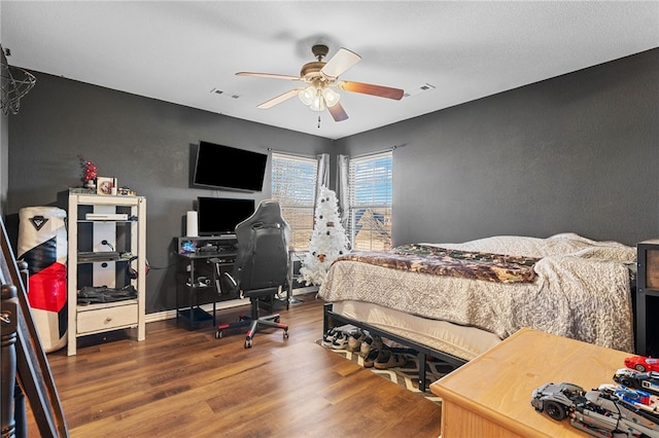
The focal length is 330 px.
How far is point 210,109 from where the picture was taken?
4.04 m

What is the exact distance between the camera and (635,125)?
263 centimetres

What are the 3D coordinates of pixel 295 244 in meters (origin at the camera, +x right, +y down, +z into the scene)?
(-0.54, 0.39, 5.10)

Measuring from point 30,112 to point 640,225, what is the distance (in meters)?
5.37

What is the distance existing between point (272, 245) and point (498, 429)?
8.21 feet

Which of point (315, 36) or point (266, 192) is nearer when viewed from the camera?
point (315, 36)

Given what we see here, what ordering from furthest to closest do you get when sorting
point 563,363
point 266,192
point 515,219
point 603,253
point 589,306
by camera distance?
1. point 266,192
2. point 515,219
3. point 603,253
4. point 589,306
5. point 563,363

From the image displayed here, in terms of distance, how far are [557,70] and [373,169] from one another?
255 cm

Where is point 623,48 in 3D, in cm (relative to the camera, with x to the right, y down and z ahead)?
(229, -133, 254)

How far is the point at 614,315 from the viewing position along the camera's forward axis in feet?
5.39

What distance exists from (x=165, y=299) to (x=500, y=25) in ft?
13.5

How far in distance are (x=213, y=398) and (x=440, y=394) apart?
5.96ft

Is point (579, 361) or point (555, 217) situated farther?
point (555, 217)

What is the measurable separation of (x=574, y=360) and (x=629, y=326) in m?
0.92

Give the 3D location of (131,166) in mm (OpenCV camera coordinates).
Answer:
(-2162, -578, 3557)

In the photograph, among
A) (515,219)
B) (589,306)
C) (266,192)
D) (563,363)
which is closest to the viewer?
(563,363)

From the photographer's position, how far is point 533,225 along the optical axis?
127 inches

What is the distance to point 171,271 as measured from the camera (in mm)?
3834

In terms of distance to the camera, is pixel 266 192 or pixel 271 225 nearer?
pixel 271 225

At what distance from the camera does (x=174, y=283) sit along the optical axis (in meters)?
3.84

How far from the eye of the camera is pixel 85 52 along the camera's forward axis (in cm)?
265

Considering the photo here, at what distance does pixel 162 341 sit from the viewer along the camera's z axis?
3098 millimetres

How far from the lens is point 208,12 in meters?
2.14
